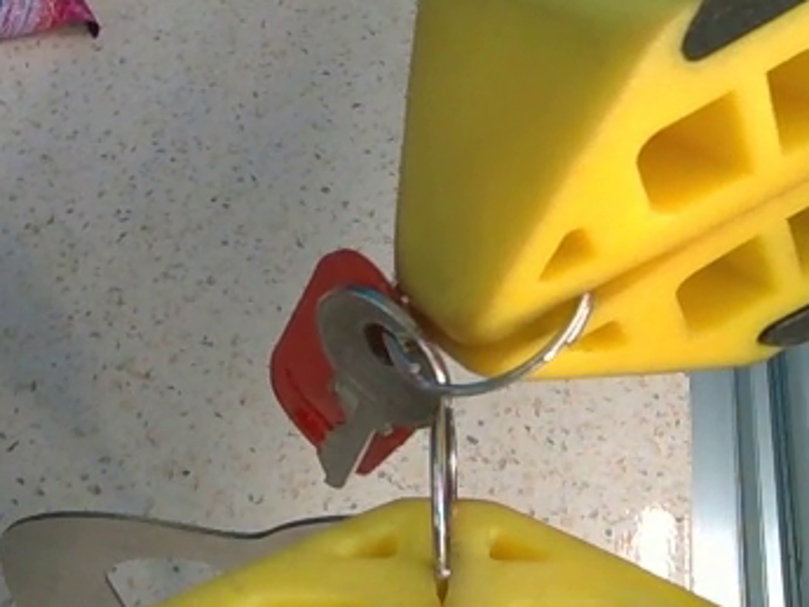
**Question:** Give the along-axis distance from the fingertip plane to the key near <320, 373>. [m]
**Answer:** Something like 0.019 m.

